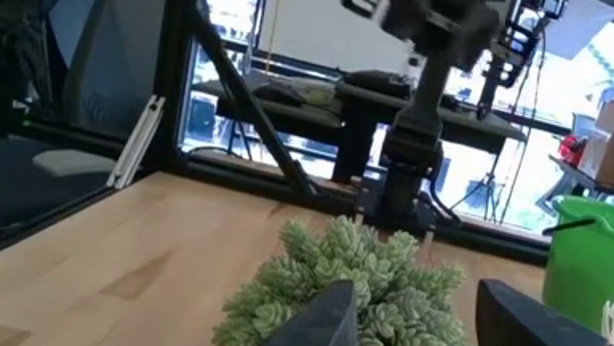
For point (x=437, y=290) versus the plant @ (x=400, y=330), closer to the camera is the plant @ (x=400, y=330).
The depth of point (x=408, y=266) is 31.5 centimeters.
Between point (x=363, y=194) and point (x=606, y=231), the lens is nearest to point (x=606, y=231).
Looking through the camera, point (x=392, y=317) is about 26.9 centimeters away.
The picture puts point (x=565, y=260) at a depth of 54.1 centimeters.
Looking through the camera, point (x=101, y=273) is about 48.8 centimeters away.
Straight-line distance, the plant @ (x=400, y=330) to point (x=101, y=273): 32.2 centimeters.
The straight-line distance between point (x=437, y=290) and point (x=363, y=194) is 50.1 centimeters.
